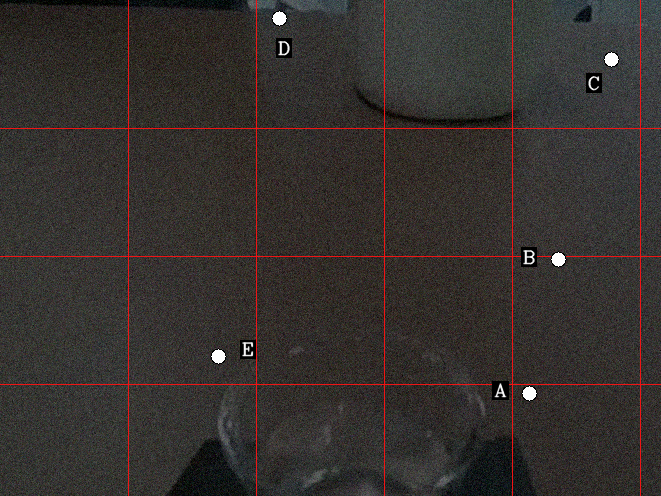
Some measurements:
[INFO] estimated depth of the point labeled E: 230 mm.
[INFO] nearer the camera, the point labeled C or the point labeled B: The point labeled B.
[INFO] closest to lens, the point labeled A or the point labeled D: The point labeled A.
